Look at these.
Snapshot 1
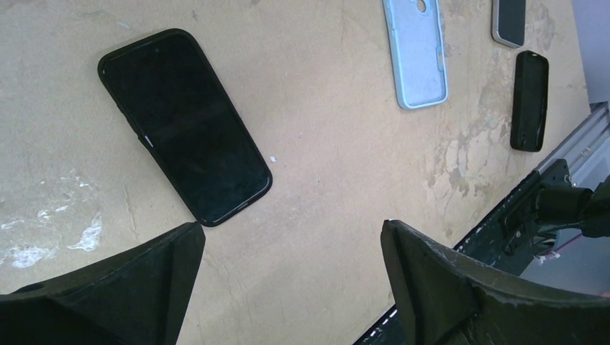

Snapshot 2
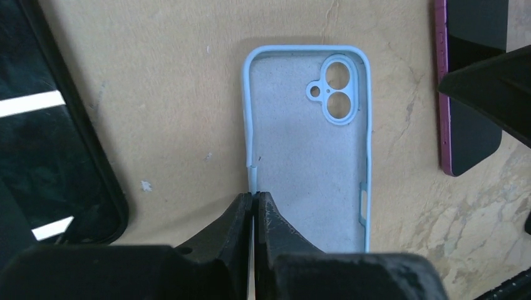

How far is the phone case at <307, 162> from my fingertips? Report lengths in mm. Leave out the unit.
46

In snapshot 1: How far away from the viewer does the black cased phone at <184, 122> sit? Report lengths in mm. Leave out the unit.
241

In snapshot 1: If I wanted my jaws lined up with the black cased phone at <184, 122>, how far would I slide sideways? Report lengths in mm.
91 left

